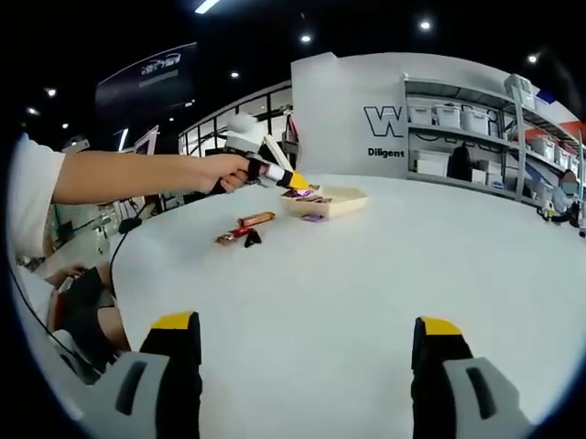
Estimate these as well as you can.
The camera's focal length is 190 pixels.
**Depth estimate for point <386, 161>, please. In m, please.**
2.39 metres

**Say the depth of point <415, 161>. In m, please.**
1.91 metres

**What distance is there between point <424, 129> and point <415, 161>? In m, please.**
0.43 metres

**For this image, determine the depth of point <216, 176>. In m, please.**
0.29 metres

